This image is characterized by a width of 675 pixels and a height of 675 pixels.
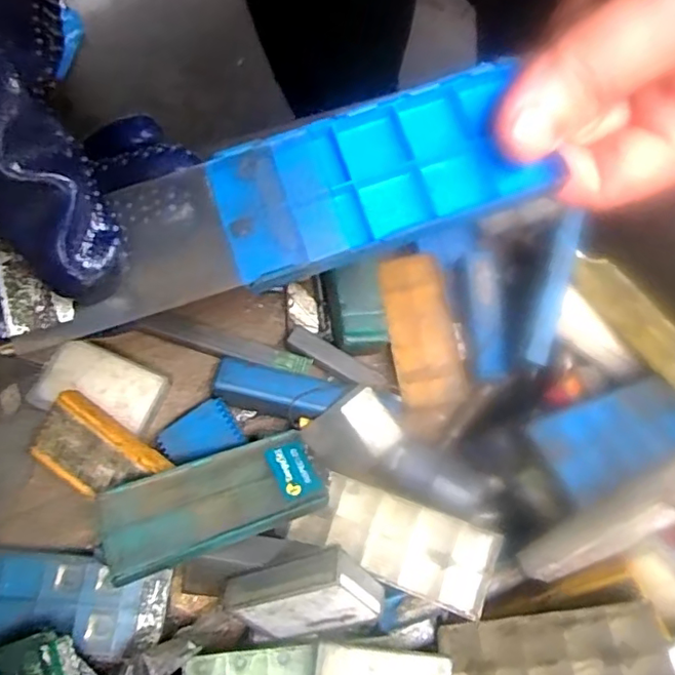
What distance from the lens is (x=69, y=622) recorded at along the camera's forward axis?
0.895 feet

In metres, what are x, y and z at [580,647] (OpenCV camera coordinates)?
(0.105, 0.134, 0.258)

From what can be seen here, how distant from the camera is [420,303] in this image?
346mm

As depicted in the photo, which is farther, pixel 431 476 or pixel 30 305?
pixel 431 476

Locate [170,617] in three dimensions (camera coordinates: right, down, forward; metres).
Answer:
(-0.078, 0.131, 0.280)

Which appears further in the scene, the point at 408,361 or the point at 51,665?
the point at 408,361

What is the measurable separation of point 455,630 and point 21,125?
0.272 meters

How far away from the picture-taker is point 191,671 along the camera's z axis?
0.267 m

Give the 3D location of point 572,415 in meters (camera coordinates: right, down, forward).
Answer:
(0.115, 0.038, 0.291)

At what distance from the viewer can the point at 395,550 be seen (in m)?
0.281

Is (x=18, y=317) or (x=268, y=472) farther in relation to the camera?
(x=268, y=472)

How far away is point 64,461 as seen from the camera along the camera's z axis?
0.293 m

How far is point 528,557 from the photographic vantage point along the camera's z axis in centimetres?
27.5

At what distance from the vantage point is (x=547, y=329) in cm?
31.9

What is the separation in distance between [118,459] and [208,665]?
0.103 metres

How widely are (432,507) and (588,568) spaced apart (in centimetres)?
7.7

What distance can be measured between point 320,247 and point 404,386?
0.172 metres

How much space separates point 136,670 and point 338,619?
0.302 feet

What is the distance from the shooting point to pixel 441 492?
29.1cm

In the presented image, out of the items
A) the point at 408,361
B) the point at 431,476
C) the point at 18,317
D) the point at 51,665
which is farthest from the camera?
the point at 408,361

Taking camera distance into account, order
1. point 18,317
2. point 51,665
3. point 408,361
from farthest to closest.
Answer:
point 408,361, point 51,665, point 18,317

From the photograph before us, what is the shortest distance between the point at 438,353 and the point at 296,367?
0.080 m

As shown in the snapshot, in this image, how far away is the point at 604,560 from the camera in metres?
0.276
